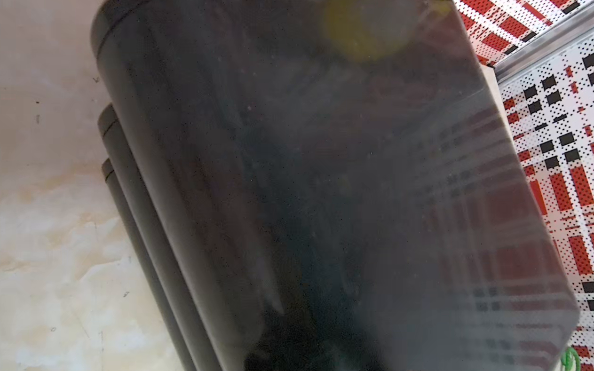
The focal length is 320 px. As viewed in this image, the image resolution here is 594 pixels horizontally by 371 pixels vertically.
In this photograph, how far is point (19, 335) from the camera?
0.193 meters

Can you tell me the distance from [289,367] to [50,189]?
21.8 centimetres

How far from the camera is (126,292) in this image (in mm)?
223

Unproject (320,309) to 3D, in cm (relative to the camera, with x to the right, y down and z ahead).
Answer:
(0.7, 3.2, 8.6)

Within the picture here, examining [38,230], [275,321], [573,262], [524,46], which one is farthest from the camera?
[524,46]

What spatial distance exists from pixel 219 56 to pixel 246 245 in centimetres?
5.8

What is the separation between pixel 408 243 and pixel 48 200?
230mm

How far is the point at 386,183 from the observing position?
0.123 meters

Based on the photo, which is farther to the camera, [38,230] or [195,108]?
[38,230]

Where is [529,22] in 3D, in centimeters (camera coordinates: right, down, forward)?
(40.6, -26.4, 54.3)

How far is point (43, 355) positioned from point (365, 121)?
0.226 metres

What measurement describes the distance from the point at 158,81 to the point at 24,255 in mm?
174

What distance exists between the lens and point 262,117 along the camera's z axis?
0.344 feet

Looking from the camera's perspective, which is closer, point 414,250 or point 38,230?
point 414,250

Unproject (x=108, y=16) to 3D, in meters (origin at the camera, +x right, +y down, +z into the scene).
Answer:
(-0.062, -0.052, 0.114)

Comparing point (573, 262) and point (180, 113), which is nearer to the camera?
point (180, 113)

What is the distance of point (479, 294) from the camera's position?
0.131m

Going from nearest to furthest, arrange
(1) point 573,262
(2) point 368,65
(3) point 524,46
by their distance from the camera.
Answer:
(2) point 368,65 < (1) point 573,262 < (3) point 524,46

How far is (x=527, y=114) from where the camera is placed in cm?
62.4

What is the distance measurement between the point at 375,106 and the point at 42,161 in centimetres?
22.2

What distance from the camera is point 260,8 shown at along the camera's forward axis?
11.9cm

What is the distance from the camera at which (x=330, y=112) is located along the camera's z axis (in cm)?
12.0

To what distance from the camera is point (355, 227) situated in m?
0.106
